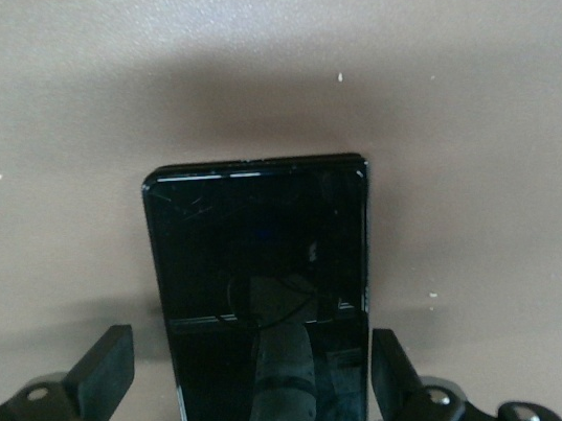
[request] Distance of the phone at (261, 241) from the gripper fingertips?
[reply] The phone at (261, 241) is located 0.055 m from the end effector's fingertips.
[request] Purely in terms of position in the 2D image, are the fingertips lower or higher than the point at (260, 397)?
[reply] The fingertips are higher in the 2D image.
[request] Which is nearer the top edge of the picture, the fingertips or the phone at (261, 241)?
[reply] The phone at (261, 241) is closer to the top edge than the fingertips.
